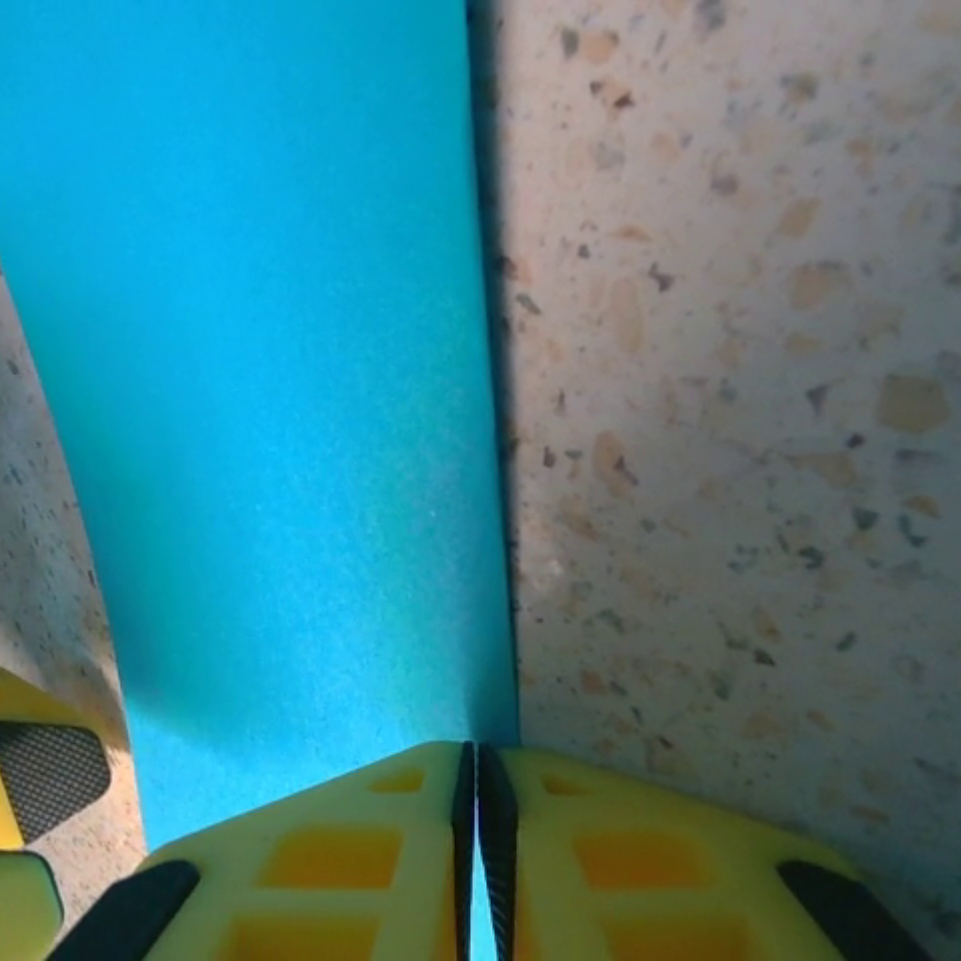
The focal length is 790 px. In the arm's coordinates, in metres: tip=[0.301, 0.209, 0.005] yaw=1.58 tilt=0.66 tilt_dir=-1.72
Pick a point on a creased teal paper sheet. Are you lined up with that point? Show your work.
Creased teal paper sheet: pixel (223, 189)
Going straight down, the gripper lands at: (489, 775)
Gap right in the image ≈ -0.036 m
Gap up in the image ≈ 0.066 m
Image right, in the arm's axes = (cos(yaw), sin(yaw)) = (cos(1.58), sin(1.58)) = (-0.009, 1.000)
Image up, in the arm's axes = (-sin(yaw), cos(yaw)) = (-1.000, -0.009)
Move = gap right × image right + gap up × image up = -0.036 × (-0.009, 1.000) + 0.066 × (-1.000, -0.009) = (-0.066, -0.037) m
Target = tip + move = (0.301, 0.209) + (-0.066, -0.037) = (0.235, 0.172) m
Distance to move = √((-0.066)² + (-0.037)²) = 0.076 m
Lined up (within 0.02 m)? 0.076 ≥ 0.02, so no
